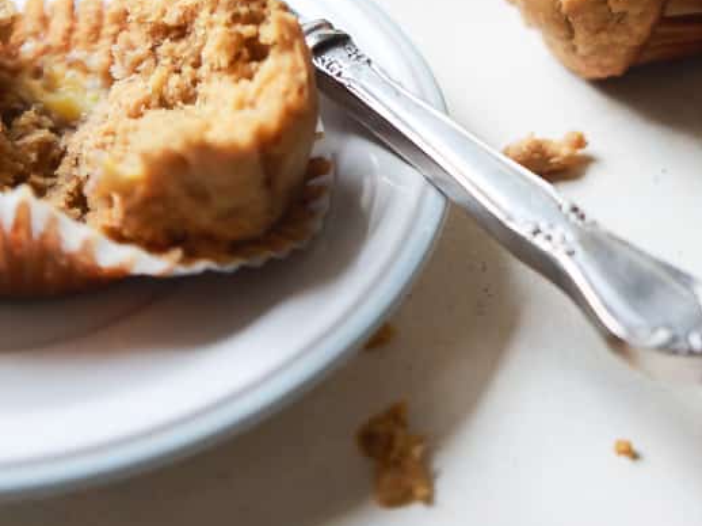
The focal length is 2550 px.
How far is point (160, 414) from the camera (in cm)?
43.0
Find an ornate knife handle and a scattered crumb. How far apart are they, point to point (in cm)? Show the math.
Ornate knife handle: at (537, 221), depth ≈ 45.1 cm
Scattered crumb: at (396, 457), depth ≈ 45.3 cm
Gap in the image plane ≈ 4.9 cm
Depth gap = 45.3 - 45.1 = 0.2 cm
Total distance = √(gap in the image plane² + depth gap²) = √(4.9² + 0.2²) = 4.9 cm
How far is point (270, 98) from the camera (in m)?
0.457
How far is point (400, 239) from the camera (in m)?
0.460
